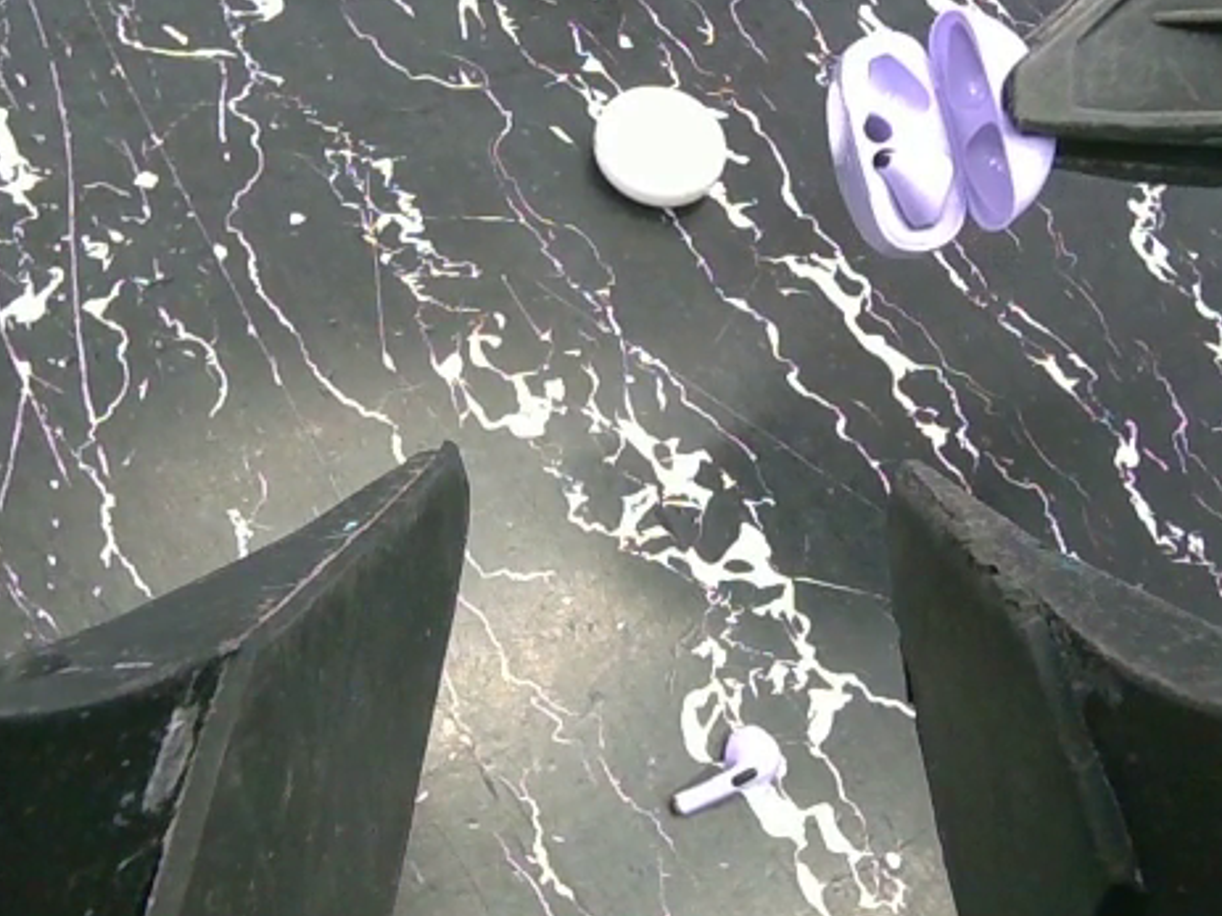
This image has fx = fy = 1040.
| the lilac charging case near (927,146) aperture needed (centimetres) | 4 |
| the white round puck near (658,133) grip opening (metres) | 0.05 |
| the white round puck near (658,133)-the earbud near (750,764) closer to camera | earbud |
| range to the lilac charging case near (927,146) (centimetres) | 22 |
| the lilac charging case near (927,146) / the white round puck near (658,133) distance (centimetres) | 18 |
